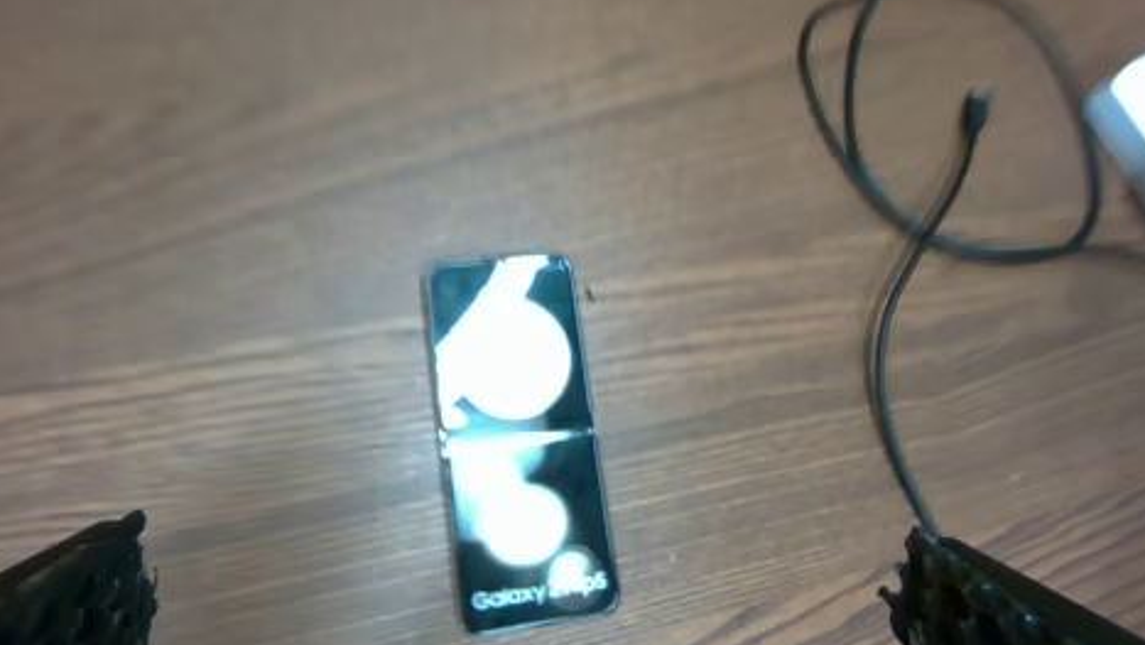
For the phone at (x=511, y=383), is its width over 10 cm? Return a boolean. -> False
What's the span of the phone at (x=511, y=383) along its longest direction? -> 16.3 cm.
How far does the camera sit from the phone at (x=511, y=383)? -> 36.8 cm.
